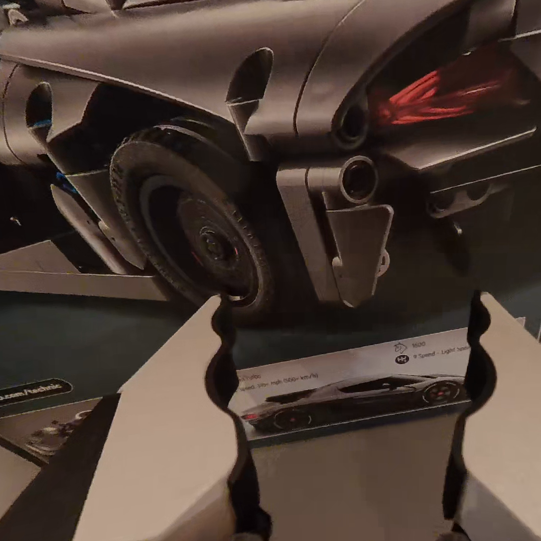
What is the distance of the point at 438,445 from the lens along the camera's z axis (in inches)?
7.48

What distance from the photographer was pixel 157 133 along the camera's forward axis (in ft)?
0.381

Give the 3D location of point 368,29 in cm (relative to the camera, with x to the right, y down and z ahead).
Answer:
(2.2, -5.0, 9.1)

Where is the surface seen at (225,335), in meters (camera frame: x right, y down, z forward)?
(-0.011, 0.019, 0.116)

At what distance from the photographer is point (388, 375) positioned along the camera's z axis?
171 mm

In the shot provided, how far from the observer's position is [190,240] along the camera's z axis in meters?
0.131

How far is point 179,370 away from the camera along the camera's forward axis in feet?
0.316

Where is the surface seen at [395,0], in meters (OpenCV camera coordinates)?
(0.027, -0.055, 0.088)

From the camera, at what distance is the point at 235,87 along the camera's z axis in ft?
0.343

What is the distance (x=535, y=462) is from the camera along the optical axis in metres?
0.059

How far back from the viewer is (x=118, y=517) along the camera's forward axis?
0.064 m

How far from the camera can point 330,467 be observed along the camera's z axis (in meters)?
0.204
